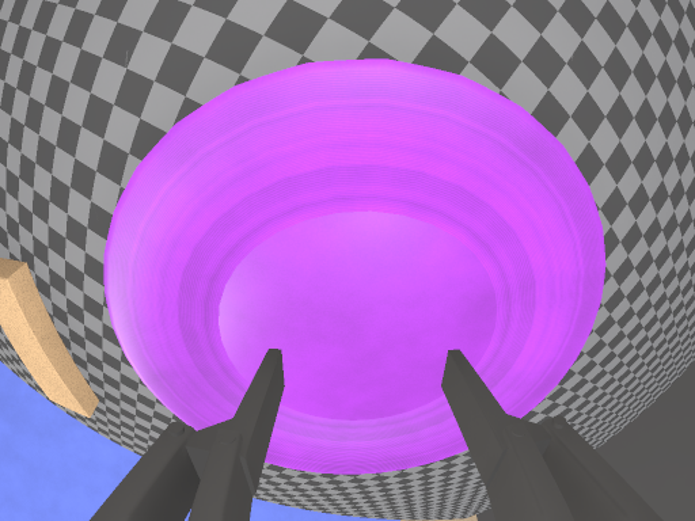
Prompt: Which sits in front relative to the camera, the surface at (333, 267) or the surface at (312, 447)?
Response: the surface at (333, 267)

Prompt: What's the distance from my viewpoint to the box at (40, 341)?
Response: about 13.1cm

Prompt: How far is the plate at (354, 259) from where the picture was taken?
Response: about 11.9cm

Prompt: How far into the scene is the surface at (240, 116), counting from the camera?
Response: about 7.7cm

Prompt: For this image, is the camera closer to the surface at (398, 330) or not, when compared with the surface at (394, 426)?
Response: yes

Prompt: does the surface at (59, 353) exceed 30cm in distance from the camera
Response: no

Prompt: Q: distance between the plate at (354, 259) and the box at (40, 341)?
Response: about 22.1cm

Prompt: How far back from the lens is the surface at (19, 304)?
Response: about 11.4cm

